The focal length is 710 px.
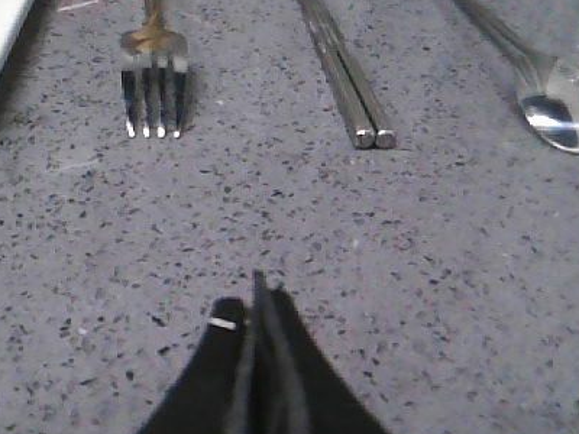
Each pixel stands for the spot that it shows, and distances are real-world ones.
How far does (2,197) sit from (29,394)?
0.216 feet

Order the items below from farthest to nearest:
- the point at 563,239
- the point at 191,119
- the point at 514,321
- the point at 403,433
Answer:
the point at 191,119 > the point at 563,239 > the point at 514,321 > the point at 403,433

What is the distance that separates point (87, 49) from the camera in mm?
263

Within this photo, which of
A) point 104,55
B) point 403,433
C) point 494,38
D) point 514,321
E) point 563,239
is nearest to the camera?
point 403,433

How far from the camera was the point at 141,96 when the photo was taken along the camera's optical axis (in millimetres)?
230

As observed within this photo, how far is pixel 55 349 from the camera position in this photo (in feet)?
0.532

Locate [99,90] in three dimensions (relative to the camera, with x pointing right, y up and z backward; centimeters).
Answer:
(-6.7, 4.4, -24.4)

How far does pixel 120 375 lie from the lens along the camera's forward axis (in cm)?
16.0

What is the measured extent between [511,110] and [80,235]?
6.59 inches

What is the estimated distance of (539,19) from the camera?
1.114 feet

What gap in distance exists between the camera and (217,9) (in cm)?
30.5

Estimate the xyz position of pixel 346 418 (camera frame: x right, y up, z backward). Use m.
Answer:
(0.006, -0.022, -0.081)

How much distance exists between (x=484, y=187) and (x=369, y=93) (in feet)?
0.182

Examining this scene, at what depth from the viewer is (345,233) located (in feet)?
0.675

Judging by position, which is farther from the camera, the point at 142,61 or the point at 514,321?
the point at 142,61

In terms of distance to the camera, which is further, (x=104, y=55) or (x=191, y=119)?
(x=104, y=55)

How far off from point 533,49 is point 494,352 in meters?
0.177

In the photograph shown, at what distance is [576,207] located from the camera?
0.756 feet

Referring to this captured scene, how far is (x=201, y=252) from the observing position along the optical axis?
0.192 metres

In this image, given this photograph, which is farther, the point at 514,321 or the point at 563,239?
the point at 563,239

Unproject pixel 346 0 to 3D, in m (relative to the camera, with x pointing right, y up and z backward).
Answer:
(0.027, 0.101, -0.329)

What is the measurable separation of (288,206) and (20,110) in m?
0.095

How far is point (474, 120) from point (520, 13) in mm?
111
